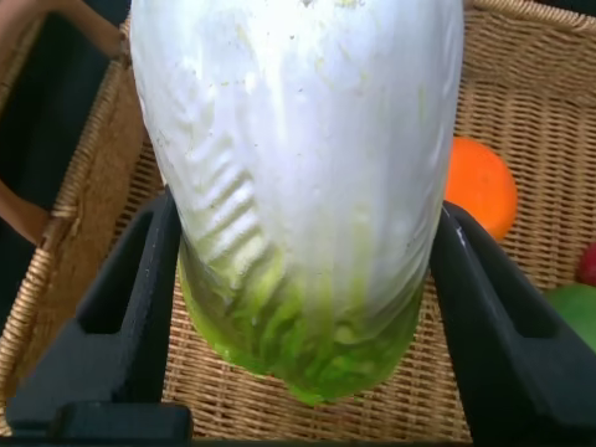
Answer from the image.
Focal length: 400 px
Comparing the spot at (x=543, y=288) with the spot at (x=199, y=399), the nearer to the camera is the spot at (x=199, y=399).
Seen from the camera, the spot at (x=229, y=230) lies at a depth of 9.1 centimetres.
Measured in 3D, the distance from the spot at (x=72, y=299) to the spot at (x=457, y=405) is 23.3 centimetres.
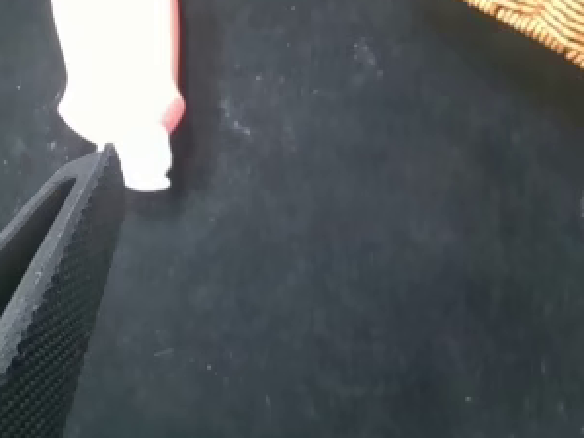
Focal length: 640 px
Comparing the spot at (x=268, y=40) with the spot at (x=442, y=323), the nearer to the camera is the spot at (x=442, y=323).
Seen from the camera, the spot at (x=434, y=392) lies at a depth of 22.3 centimetres.
Measured in 3D, the distance from the spot at (x=452, y=122) to the spot at (x=268, y=40) is 8.9 centimetres.
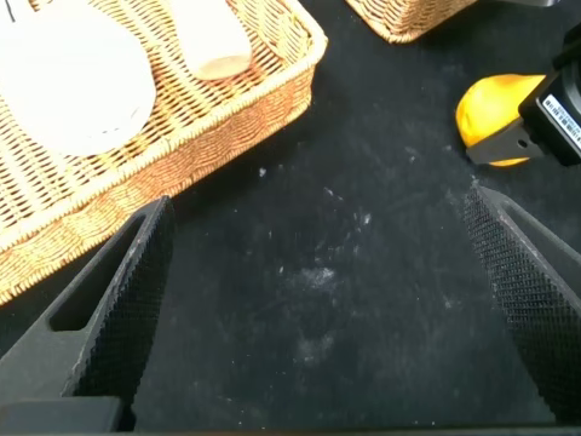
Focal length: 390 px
Comparing the spot at (x=358, y=409) with the spot at (x=479, y=178), the nearer to the camera is the spot at (x=358, y=409).
Seen from the camera, the spot at (x=360, y=308) lies at a depth of 28.6 centimetres.
Measured in 3D, the distance from the spot at (x=358, y=409) to the spot at (x=115, y=334) is 22.6 centimetres.
